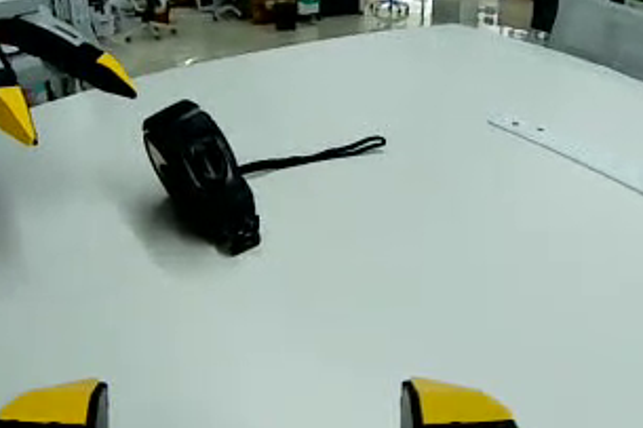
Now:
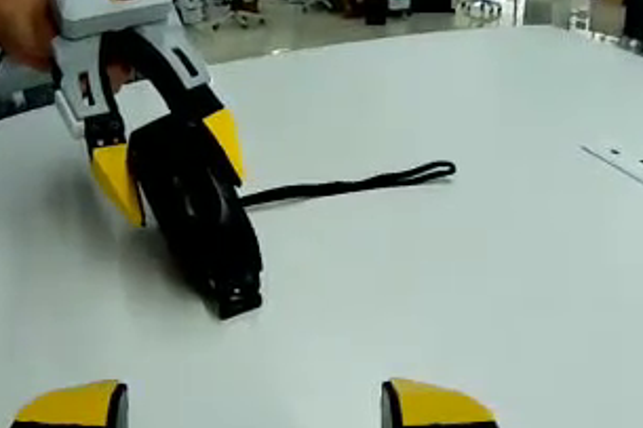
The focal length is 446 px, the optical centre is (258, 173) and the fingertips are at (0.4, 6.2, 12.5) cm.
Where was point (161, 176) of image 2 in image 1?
[176, 157]
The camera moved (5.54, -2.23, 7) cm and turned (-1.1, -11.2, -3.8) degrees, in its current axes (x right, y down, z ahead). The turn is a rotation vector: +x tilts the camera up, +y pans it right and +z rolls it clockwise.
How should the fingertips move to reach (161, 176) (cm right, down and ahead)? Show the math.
Same point in image 1: (176, 157)
Lens distortion: small
Corrected for the turn = (176, 157) rotated by (1.1, 11.2, 3.8) degrees = (265, 146)
Shift in x = 265 − 161 = 104 px
Pixels from centre = 265 − 258 = 7 px
Depth = (focal length × move right − pixels from centre × move ahead) ÷ shift = (446 × 5.54 − 7 × 7) ÷ 104 = (2470.84 − 49) ÷ 104 = 2421.84 ÷ 104 = 23.3 cm
Right of the camera = (x − centre x) × depth ÷ focal length = (161 − 258) × 23.3 ÷ 446 = -5.1 cm
Down from the camera = (y − centre y) × depth ÷ focal length = (176 − 173) × 23.3 ÷ 446 = 0.2 cm
From the fingertips = (right, down, depth) − fingertips = (-5.1, 0.2, 23.3) − (0.4, 6.2, 12.5) = (-5.5, -6.0, 10.8) cm
Between the fingers? no
